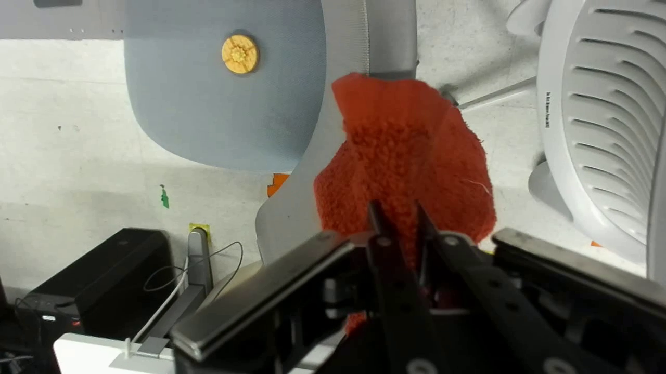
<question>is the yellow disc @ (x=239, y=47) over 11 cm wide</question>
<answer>No</answer>
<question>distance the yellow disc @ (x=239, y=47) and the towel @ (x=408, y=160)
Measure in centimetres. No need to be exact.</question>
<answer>roughly 66 cm</answer>
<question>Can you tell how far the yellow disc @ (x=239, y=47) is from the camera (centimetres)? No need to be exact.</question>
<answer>It's about 73 cm away.</answer>
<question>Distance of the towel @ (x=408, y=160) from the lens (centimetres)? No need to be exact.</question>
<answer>It's about 16 cm away.</answer>
